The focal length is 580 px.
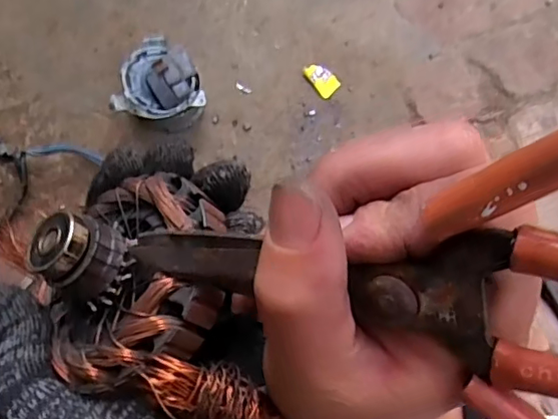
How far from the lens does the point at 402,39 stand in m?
0.875

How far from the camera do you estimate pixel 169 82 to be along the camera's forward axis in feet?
2.510

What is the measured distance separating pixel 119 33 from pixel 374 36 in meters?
0.381

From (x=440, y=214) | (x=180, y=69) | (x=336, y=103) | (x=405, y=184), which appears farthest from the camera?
(x=336, y=103)

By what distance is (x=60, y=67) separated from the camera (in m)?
0.860

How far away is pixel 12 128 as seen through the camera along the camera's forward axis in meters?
0.826

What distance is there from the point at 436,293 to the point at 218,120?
0.729m

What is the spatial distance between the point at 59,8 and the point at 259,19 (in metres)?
0.304

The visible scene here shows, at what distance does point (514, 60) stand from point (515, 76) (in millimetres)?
28

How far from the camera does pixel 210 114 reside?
83.7 cm

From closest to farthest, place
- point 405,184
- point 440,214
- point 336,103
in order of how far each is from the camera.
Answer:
point 440,214, point 405,184, point 336,103

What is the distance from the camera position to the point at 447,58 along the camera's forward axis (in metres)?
0.869

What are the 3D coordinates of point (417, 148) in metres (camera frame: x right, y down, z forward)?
(0.033, -0.014, 0.139)

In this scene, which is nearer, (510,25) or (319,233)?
(319,233)

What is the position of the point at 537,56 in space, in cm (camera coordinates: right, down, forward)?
(37.8, -22.3, 85.5)

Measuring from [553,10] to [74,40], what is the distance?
2.390 feet

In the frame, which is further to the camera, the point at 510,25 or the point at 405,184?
the point at 510,25

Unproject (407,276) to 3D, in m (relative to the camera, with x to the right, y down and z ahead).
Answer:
(0.029, 0.015, 0.134)

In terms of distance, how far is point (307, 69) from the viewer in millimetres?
851

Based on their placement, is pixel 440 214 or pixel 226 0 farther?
pixel 226 0

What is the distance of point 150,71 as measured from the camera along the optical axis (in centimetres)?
77.2

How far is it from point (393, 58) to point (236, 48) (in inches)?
9.15

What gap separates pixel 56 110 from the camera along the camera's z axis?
83.8 centimetres
